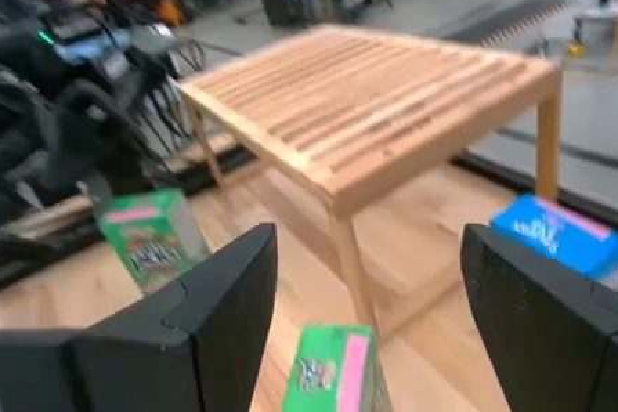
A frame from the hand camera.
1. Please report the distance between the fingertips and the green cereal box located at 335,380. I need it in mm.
about 160mm
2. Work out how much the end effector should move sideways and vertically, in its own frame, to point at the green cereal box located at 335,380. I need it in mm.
8mm to the left, 135mm down
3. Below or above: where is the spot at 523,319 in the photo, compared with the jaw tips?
below
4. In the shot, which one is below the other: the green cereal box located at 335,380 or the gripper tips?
the green cereal box located at 335,380
